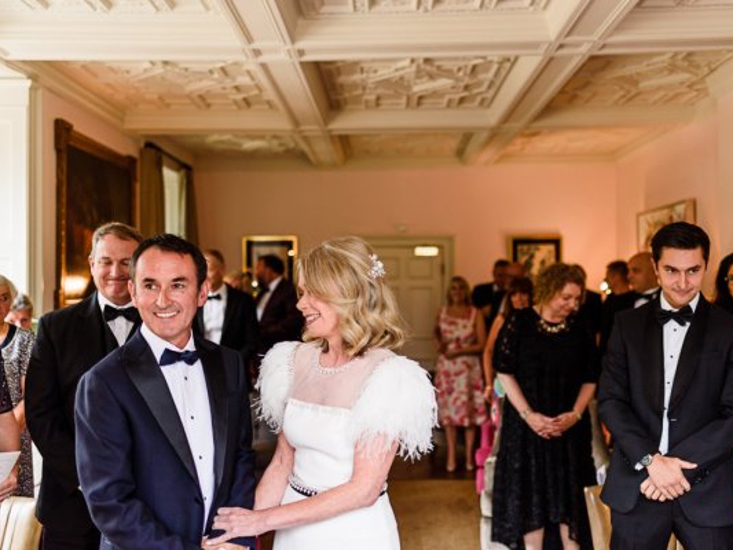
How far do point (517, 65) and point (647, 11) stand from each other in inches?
47.7

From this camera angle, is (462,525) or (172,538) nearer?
(172,538)

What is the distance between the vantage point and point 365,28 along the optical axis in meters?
4.60

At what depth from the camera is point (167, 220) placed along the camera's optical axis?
9120mm

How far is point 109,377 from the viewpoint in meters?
1.70

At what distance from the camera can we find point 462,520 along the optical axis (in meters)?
4.99

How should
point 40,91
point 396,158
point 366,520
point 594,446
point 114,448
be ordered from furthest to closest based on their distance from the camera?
point 396,158, point 40,91, point 594,446, point 366,520, point 114,448

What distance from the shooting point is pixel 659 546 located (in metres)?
2.57

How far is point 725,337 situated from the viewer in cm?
256

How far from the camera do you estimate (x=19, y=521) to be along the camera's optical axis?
223cm

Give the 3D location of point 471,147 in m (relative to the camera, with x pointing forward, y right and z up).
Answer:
(8.66, 1.31, 1.59)

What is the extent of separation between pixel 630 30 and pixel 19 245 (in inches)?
183

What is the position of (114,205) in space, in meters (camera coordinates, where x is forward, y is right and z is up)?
(6.89, -2.50, 0.69)

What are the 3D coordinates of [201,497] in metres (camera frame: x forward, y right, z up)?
(1.75, -0.42, -0.56)

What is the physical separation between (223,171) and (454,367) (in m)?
5.22

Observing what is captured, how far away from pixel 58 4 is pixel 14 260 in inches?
77.5

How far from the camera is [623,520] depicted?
262 centimetres

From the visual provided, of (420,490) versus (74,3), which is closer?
(74,3)

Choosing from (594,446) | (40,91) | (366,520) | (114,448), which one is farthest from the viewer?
(40,91)

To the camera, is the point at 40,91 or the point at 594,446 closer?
the point at 594,446

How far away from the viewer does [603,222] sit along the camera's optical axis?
9903 mm

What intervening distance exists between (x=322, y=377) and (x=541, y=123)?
594 cm

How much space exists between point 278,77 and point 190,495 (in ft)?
14.2
